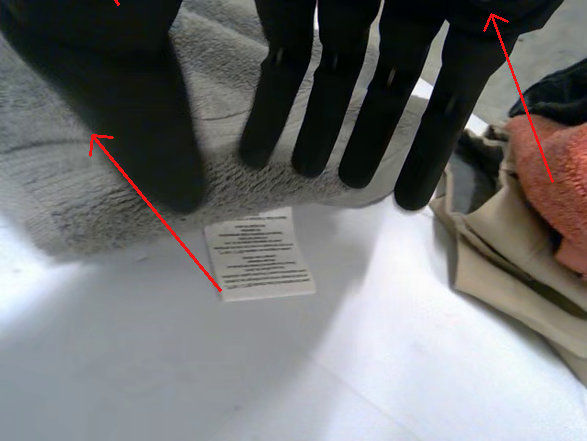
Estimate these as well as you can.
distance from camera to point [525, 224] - 188 millimetres.
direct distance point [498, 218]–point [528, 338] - 73 millimetres.
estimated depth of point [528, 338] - 201 millimetres.
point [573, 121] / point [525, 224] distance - 87 millimetres.
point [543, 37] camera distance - 486 millimetres.
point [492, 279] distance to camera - 205 millimetres.
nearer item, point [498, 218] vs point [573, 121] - Point [498, 218].
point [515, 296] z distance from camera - 200 millimetres.
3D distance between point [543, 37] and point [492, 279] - 458 millimetres.
